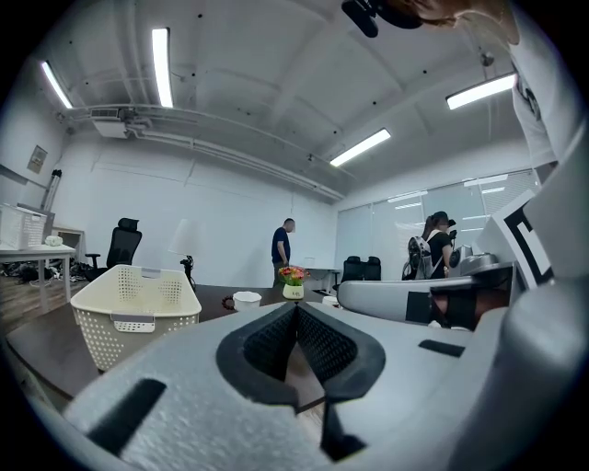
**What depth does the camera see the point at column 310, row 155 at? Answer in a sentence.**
The estimated depth of the point at column 310, row 155 from the camera is 2441 mm.

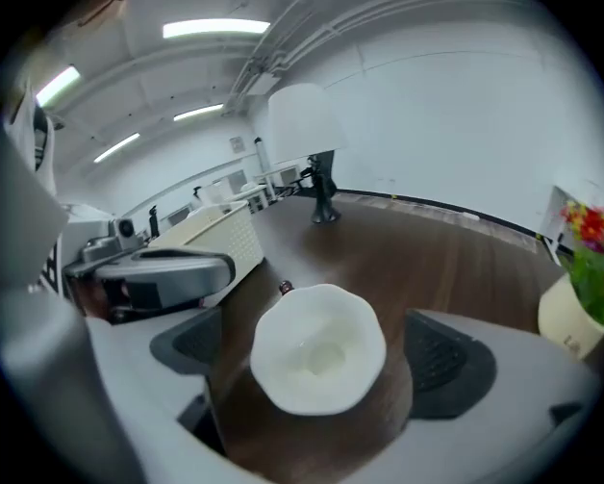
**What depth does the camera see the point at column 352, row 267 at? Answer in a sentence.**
The estimated depth of the point at column 352, row 267 from the camera is 258 mm.

